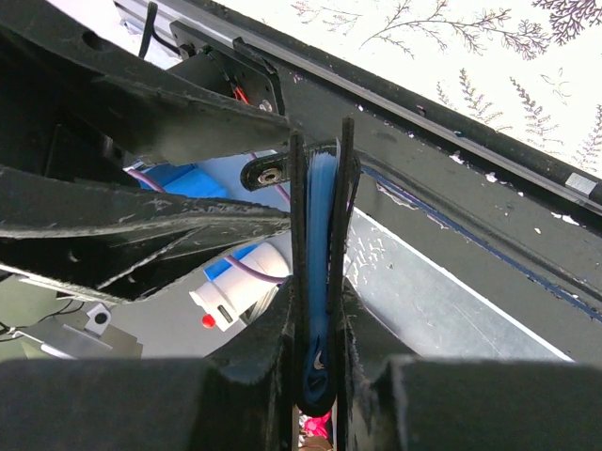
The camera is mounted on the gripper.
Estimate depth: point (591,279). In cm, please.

23.5 centimeters

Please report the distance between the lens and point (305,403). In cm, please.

9.8 centimeters

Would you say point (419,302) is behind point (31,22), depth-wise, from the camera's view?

yes

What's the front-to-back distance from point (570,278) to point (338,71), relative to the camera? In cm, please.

6.5 centimeters

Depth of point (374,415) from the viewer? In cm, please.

4.7 centimeters

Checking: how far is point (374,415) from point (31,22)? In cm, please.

15.3 centimeters

